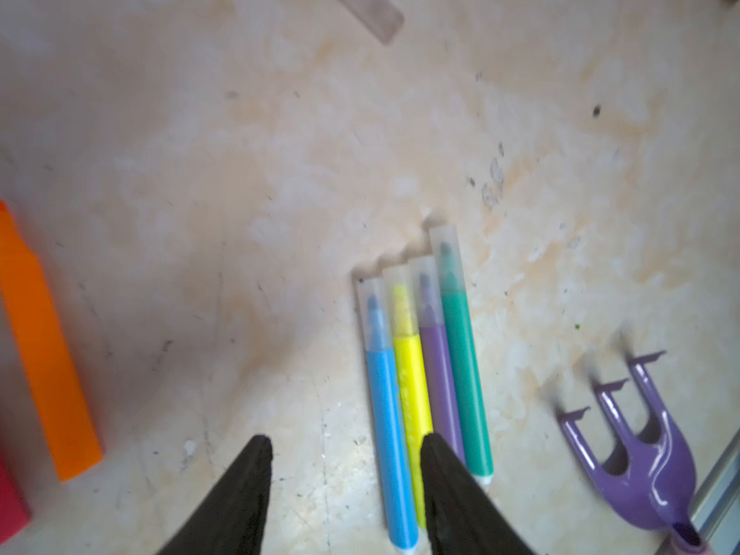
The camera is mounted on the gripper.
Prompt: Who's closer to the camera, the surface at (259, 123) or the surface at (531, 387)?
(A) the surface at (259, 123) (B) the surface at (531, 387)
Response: (A)

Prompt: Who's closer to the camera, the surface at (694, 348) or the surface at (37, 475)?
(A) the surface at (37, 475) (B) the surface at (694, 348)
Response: (A)

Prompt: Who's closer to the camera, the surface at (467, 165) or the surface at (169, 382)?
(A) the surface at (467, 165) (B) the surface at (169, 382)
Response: (B)

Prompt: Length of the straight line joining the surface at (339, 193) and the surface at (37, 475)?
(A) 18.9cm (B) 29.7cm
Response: (A)

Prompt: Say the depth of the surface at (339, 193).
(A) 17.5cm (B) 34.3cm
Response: (A)

